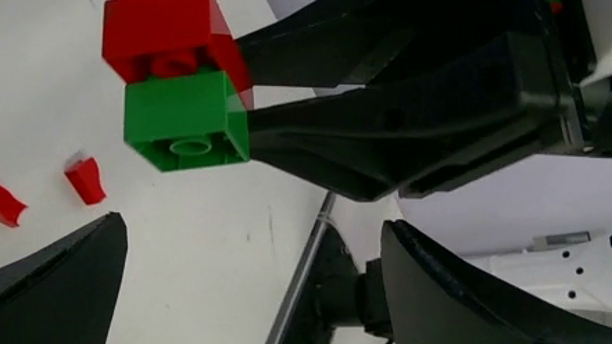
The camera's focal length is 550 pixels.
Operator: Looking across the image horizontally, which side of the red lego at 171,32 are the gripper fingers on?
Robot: Right.
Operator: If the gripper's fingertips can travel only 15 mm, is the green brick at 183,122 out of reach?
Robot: Yes.
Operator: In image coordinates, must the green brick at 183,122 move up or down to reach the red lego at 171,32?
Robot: Up.
